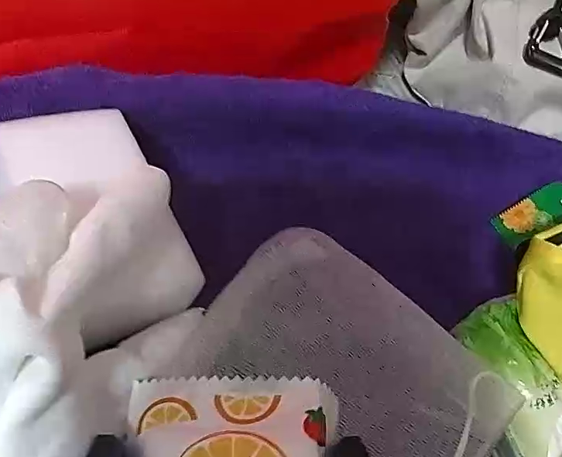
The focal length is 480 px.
Along the camera's viewing axis, the spot at (429, 174) is 0.23 metres out.
As far as I can tell, the spot at (23, 84) is 0.17 metres from the camera.
The distance from the camera to the spot at (25, 225) comes out to 0.10 metres.
From the viewpoint of this photo, the spot at (339, 378) is 0.14 metres away.
As the crow flies, the spot at (23, 84) to the spot at (339, 378) is 0.16 metres.
In this image, the depth of the spot at (30, 215) is roughly 0.10 metres.
The camera sees the spot at (61, 152) at a depth of 0.14 metres.
The distance from the camera to the spot at (314, 73) comes out to 0.23 metres.
